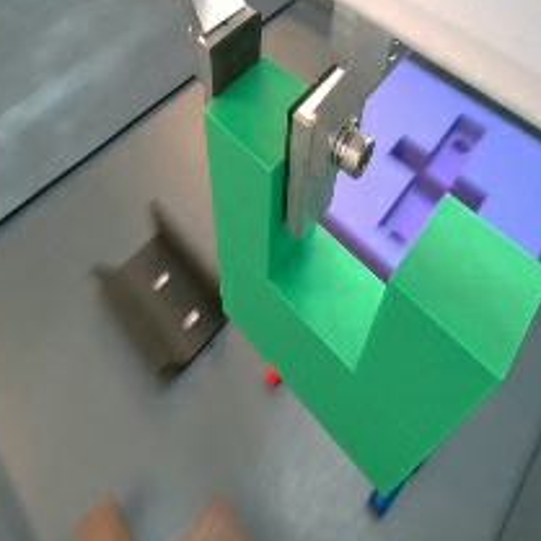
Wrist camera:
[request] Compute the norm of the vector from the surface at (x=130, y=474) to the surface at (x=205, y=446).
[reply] About 6.9 cm.
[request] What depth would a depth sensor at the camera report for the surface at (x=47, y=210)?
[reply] About 48.2 cm.
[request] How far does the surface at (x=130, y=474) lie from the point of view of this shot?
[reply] About 35.6 cm.
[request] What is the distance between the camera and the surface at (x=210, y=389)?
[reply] About 39.3 cm.
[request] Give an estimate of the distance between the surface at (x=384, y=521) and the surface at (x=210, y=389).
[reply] About 17.6 cm.
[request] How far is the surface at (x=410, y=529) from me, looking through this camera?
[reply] About 34.7 cm.
